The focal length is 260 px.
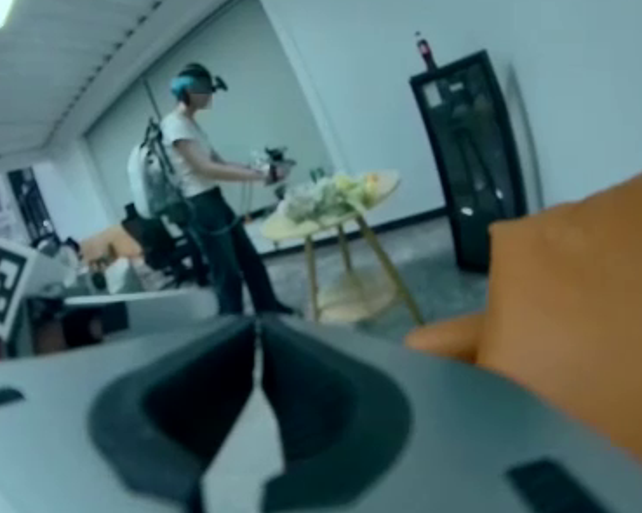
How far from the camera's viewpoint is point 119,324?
0.458 feet

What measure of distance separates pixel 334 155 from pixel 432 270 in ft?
3.76

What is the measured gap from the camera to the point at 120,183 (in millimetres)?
2831

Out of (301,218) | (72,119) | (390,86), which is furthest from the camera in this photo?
(72,119)

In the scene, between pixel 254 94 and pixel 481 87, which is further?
pixel 254 94

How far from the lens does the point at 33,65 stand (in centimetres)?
110.8

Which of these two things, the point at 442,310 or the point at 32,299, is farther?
the point at 442,310

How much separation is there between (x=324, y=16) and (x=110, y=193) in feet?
11.93

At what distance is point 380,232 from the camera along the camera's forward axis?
229.1 centimetres

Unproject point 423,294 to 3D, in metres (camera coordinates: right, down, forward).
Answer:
(0.548, 0.214, 1.453)

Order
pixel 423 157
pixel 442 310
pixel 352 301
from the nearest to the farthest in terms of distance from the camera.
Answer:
pixel 352 301 → pixel 442 310 → pixel 423 157

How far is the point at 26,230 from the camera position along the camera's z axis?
2893 mm

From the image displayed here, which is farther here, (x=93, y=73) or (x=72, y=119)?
(x=72, y=119)

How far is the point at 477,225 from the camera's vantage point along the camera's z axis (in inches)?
51.29

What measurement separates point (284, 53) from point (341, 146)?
3.181 feet

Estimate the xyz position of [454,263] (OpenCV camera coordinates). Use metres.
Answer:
(0.795, 0.065, 1.574)

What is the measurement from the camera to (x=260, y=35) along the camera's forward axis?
171.5 centimetres

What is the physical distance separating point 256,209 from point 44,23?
2.71 meters

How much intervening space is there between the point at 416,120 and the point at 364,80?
497 mm

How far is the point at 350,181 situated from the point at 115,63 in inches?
127.17

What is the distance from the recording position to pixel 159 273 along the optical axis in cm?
285.1

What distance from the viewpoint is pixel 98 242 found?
3107mm

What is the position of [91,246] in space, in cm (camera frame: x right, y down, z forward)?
(-354.5, 3.6, 317.6)
